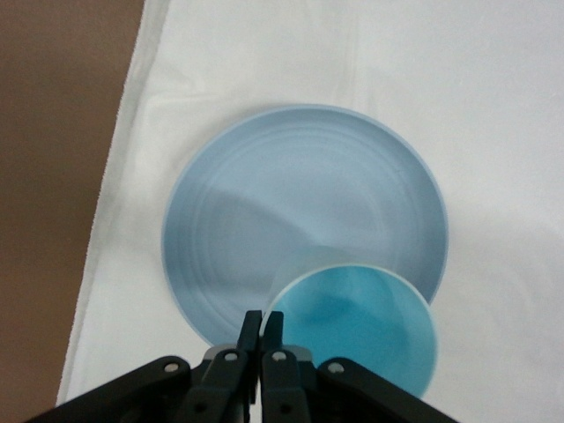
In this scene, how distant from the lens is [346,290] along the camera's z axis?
22.0 centimetres

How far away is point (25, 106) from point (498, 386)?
43.6 centimetres

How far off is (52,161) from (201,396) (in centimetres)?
22.4

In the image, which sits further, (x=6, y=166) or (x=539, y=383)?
(x=539, y=383)

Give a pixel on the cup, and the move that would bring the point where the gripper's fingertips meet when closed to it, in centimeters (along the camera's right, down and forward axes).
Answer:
(369, 331), offset (5.8, 0.3, 2.6)

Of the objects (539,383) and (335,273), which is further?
(539,383)

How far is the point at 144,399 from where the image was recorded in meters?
0.097

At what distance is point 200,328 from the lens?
0.249 meters

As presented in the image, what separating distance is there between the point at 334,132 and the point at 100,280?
0.682 ft

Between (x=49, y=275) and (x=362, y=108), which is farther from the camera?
(x=49, y=275)

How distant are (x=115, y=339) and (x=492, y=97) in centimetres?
33.9

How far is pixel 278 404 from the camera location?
0.284ft

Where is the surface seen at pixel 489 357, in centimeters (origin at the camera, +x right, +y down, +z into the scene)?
(17.7, 12.3, 29.2)

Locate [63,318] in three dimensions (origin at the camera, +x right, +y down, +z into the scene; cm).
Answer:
(-17.6, 8.2, 26.9)

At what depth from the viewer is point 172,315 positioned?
0.887 ft

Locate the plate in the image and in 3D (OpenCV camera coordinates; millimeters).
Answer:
[265,228], at (-14, 10, 249)

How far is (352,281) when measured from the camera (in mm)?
220

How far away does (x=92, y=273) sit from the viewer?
260 millimetres

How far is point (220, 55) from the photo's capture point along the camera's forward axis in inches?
8.79
